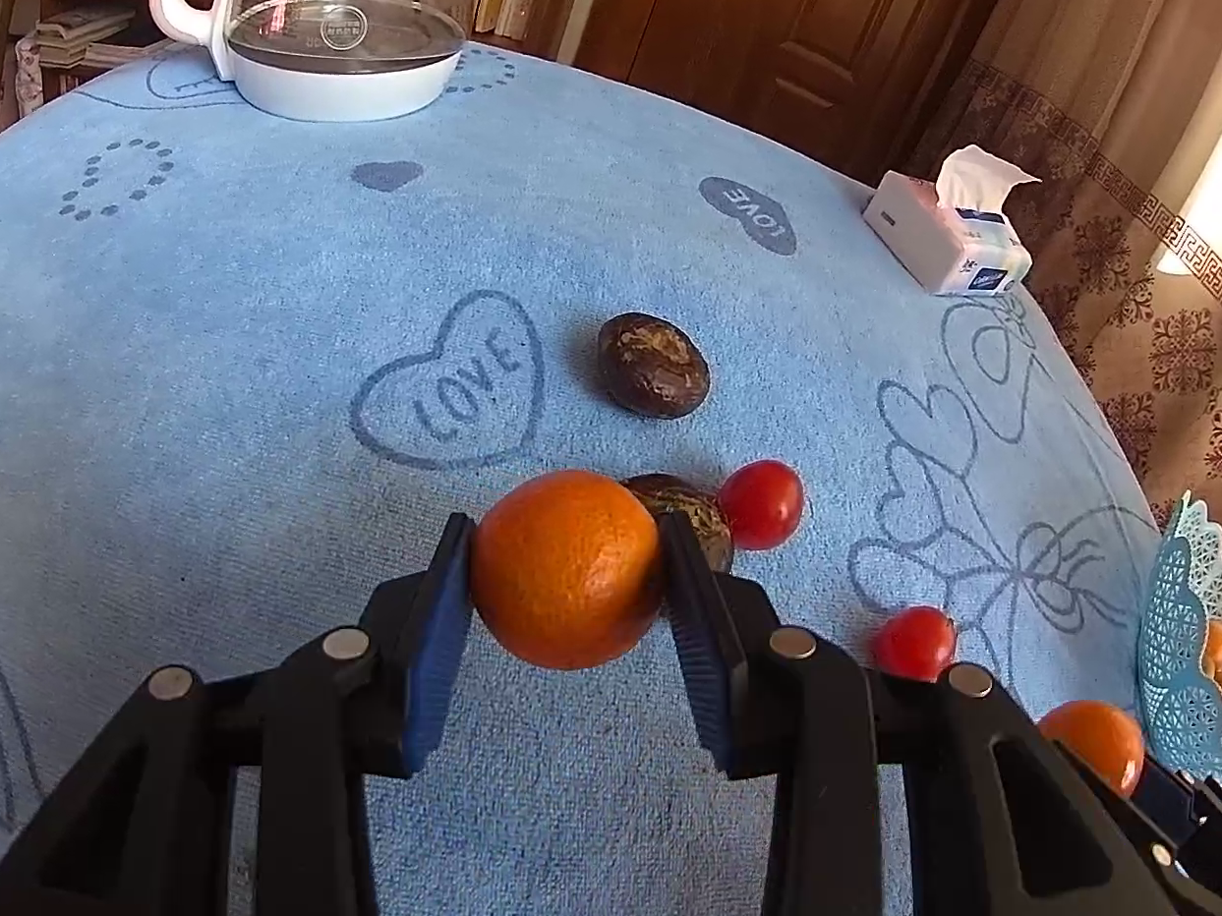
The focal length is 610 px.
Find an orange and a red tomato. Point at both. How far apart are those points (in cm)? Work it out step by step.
Orange: pixel (566, 583), depth ≈ 9.7 cm
Red tomato: pixel (763, 494), depth ≈ 17.0 cm
Difference across the image ≈ 5.8 cm
Depth difference = 17.0 - 9.7 = 7.3 cm
Total distance = √(difference across the image² + depth difference²) = √(5.8² + 7.3²) = 9.3 cm
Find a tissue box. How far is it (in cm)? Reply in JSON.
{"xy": [955, 250], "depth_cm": 34.0}
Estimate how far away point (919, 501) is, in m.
0.219
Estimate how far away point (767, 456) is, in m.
0.215
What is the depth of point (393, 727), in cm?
6.4
